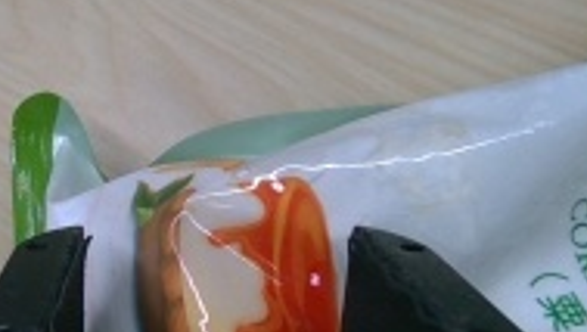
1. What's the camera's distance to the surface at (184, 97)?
Its depth is about 7.4 inches.
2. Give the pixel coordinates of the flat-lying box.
I can't spot any flat-lying box.
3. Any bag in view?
Yes.
